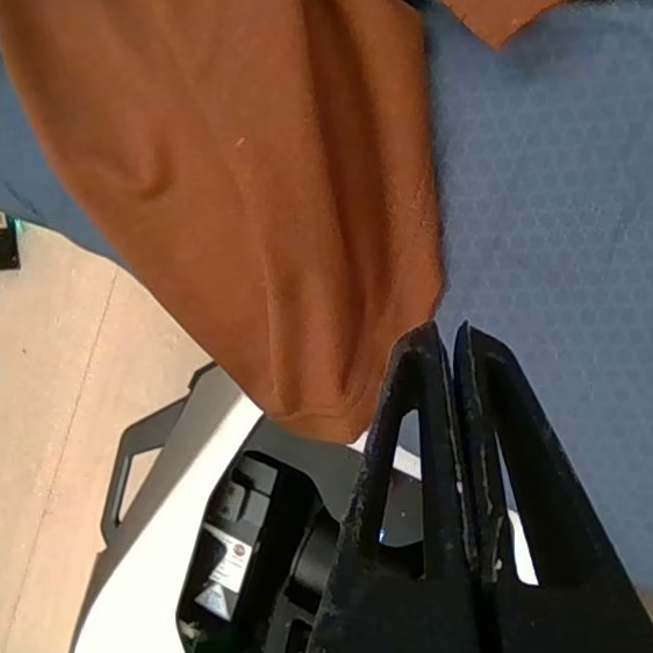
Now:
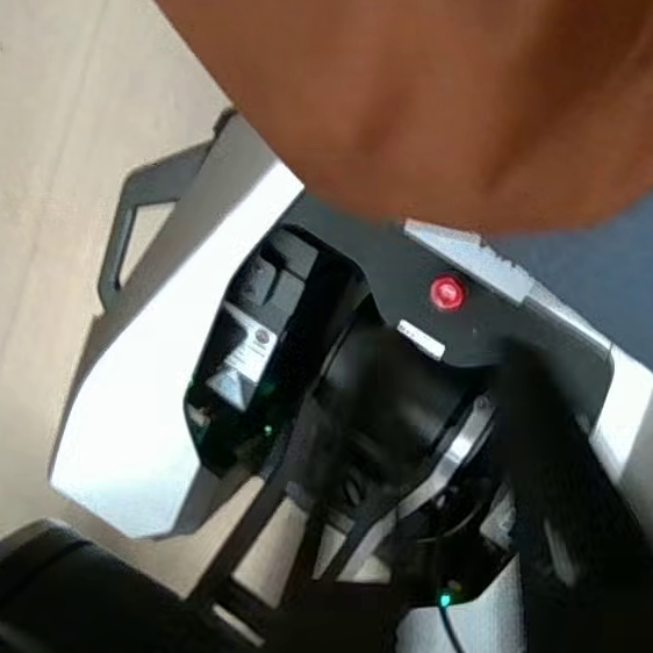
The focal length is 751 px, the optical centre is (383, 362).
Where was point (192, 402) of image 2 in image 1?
[183, 618]
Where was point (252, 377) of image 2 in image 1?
[234, 587]
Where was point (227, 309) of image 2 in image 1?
[207, 529]
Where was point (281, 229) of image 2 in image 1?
[246, 455]
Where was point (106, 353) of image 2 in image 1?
[108, 583]
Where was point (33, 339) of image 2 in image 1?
[41, 599]
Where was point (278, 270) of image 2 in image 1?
[247, 490]
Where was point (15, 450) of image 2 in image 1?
out of view
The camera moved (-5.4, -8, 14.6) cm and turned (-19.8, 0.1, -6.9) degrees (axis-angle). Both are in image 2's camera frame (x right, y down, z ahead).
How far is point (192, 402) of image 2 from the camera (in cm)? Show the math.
Same point in image 1: (183, 618)
Lens distortion: small
With the camera's turn undone = (183, 618) rotated by (19.8, -0.1, 6.9) degrees = (179, 326)
Parallax in y = 326 - 402 = -76 px
Pixels from centre = 326 - 362 = -36 px
Depth = (focal length * move down - pixels from centre * move ahead) / parallax = (751 * (-8) - (-36) * 14.6) / (-76) = (-6008 - (-525.6)) / (-76) = -5482.4 / (-76) = 72.1 cm
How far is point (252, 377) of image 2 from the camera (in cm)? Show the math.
Same point in image 1: (234, 587)
Lens distortion: small
With the camera's turn undone = (234, 587) rotated by (19.8, -0.1, 6.9) degrees = (229, 303)
Parallax in y = 303 - 377 = -74 px
Pixels from centre = 303 - 362 = -59 px
Depth = (focal length * move down - pixels from centre * move ahead) / parallax = (751 * (-8) - (-59) * 14.6) / (-74) = (-6008 - (-861.4)) / (-74) = -5146.6 / (-74) = 69.5 cm
